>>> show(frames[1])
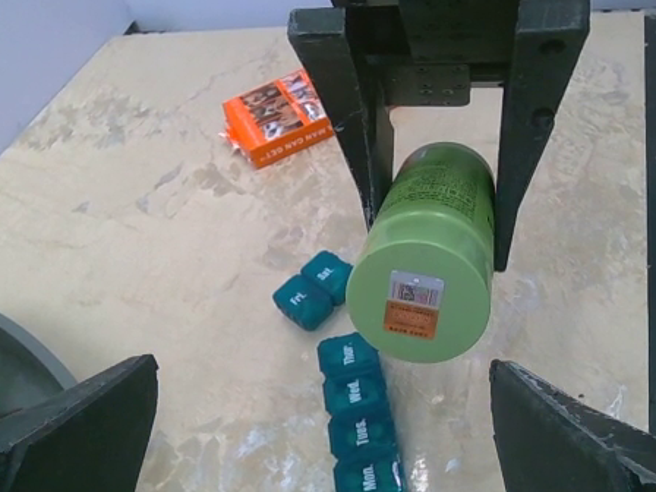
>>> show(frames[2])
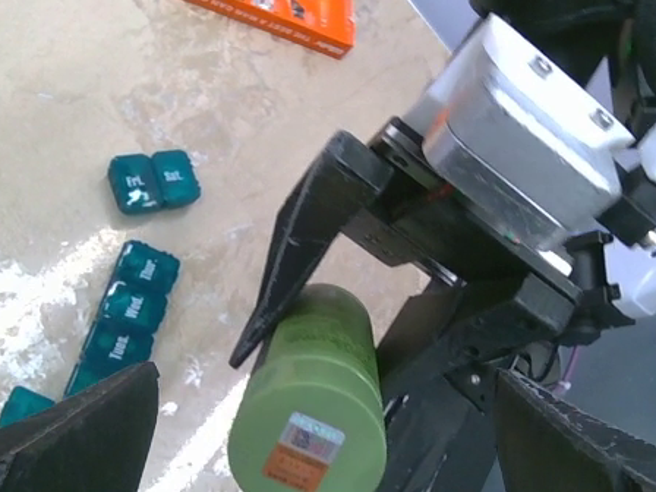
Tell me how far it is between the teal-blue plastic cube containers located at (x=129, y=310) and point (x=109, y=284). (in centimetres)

2cm

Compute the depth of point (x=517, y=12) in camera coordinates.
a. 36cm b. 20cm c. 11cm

b

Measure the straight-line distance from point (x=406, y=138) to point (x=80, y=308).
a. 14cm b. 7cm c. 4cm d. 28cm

d

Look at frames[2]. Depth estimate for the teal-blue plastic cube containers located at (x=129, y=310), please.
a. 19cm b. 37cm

b

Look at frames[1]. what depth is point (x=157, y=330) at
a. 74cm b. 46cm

b

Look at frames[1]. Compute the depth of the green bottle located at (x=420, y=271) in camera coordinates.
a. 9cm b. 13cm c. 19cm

c

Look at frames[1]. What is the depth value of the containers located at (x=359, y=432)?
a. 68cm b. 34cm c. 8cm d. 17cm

b

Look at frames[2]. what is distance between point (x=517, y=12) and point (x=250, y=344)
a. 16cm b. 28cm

a

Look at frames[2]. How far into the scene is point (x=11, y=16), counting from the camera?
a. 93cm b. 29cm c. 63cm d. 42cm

d

